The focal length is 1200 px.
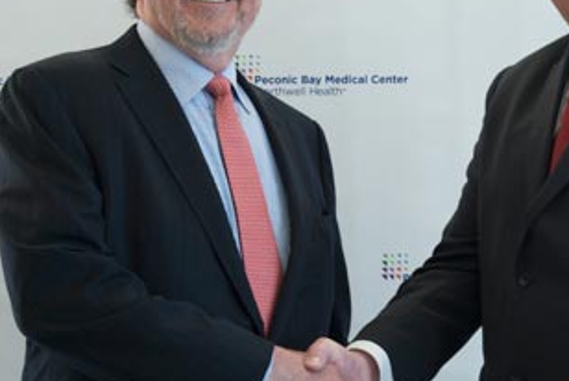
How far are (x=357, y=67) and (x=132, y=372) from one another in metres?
1.35

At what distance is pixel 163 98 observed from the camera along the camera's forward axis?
6.91 ft

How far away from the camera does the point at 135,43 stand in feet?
7.22

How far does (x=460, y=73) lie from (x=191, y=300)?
1.26 metres

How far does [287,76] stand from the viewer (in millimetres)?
3050

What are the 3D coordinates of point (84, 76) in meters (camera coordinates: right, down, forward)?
(-0.33, -0.19, 2.09)

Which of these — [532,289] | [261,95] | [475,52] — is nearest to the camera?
[532,289]

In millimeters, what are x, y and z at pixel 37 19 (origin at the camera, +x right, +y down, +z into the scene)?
(-610, -424, 3117)

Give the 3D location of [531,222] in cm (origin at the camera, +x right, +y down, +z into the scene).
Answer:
(38, 5, 183)

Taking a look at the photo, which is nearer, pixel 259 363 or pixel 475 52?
pixel 259 363

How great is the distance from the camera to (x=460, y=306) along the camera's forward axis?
2.22m

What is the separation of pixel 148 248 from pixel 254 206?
225 mm

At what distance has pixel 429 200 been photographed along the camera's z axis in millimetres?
3009

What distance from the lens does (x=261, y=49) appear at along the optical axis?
305 cm

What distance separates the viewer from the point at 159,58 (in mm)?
2191

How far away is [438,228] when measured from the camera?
3.00m

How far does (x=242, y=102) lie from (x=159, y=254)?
0.43 meters

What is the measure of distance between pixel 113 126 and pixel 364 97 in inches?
43.6

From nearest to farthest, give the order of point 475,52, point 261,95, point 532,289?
point 532,289 → point 261,95 → point 475,52

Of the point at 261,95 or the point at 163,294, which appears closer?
the point at 163,294

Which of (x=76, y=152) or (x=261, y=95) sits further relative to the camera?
(x=261, y=95)

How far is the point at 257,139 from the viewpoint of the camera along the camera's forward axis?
2268 mm

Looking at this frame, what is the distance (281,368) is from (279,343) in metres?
0.10
